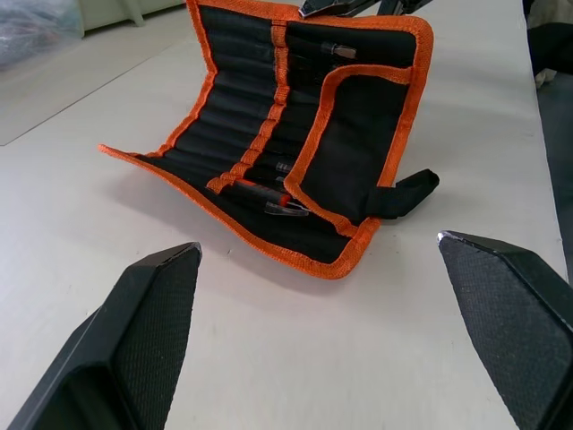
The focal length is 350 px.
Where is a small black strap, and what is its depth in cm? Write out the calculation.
Position in the image: (405, 193)
Edge pixels: (397, 182), (408, 213)
Span in the image = √((408 − 397)² + (213 − 182)²) = 33 px
Real span ≈ 2.0 cm
Distance from the camera = focal length × real span ÷ span in the image = 350 × 2.0 ÷ 33 = 21.2 cm
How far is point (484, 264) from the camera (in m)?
0.080
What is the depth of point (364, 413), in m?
0.133
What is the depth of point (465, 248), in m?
0.088
